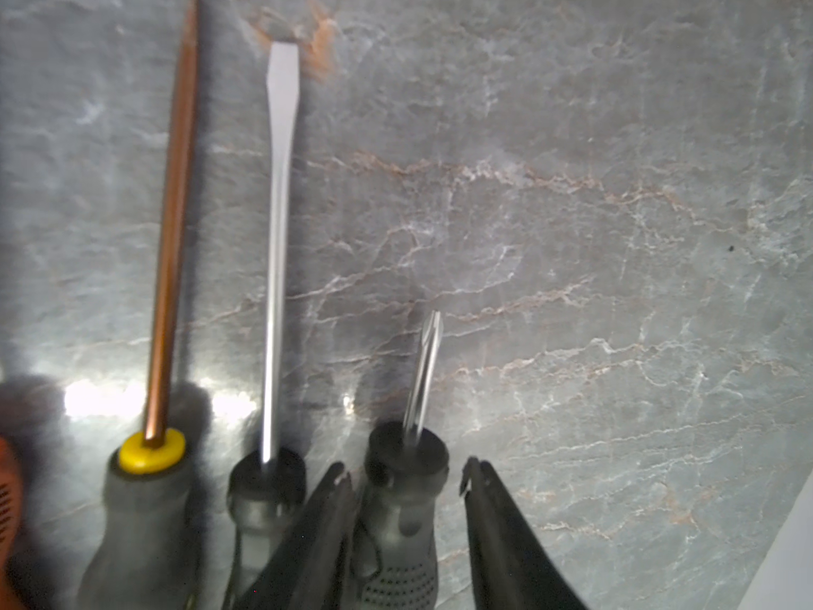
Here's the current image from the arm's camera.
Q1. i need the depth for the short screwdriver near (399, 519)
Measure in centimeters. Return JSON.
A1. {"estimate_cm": 9.8}

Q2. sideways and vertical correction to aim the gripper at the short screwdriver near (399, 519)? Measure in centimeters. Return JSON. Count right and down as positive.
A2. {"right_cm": -0.2, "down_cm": 1.0}

